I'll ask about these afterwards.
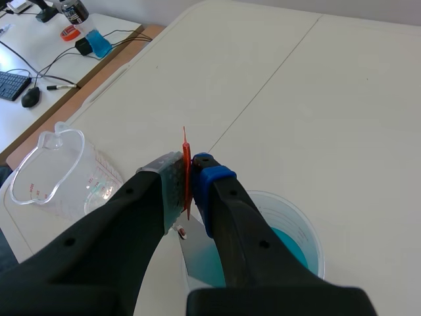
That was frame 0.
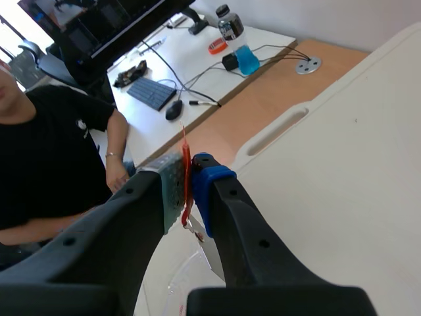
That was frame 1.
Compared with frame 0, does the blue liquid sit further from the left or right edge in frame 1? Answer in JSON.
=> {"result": "left"}
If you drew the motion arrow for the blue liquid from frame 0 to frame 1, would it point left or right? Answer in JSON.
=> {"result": "right"}
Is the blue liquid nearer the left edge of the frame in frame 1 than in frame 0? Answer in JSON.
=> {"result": "no"}
